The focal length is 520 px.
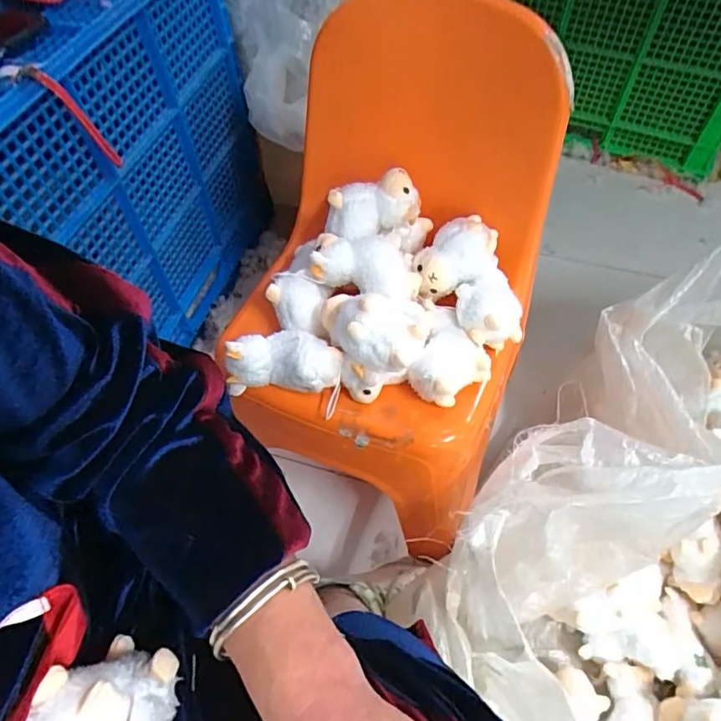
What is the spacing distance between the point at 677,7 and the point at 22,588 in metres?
1.400

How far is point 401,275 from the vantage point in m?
0.573

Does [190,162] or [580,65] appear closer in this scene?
[580,65]

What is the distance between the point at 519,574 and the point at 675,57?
114.2cm

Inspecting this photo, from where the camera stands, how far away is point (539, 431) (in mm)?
541

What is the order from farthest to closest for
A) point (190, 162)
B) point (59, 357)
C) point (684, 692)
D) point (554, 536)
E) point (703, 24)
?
point (703, 24) → point (190, 162) → point (684, 692) → point (554, 536) → point (59, 357)

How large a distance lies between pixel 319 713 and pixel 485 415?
378 mm

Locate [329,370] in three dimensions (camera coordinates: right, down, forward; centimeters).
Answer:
(-3.1, 1.0, 52.3)

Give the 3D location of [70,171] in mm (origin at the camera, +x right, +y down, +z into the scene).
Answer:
(-351, -230, 635)

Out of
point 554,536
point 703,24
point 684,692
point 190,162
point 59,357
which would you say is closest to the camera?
point 59,357

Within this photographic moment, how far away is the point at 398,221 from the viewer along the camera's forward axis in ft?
1.943

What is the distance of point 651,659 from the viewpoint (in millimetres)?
641

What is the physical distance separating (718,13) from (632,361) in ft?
2.710

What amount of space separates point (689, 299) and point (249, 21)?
2.496 ft

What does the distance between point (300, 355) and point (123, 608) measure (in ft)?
0.853

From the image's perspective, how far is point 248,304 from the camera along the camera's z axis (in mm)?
621

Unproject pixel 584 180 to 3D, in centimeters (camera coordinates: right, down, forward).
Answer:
(54.6, -44.0, 127.8)

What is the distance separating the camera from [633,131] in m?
1.226

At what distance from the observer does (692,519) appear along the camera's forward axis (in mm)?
541

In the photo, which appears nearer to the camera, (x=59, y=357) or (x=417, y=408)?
(x=59, y=357)

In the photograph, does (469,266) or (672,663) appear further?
(672,663)

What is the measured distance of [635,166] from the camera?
4.108 ft

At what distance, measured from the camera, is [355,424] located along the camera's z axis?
0.552m
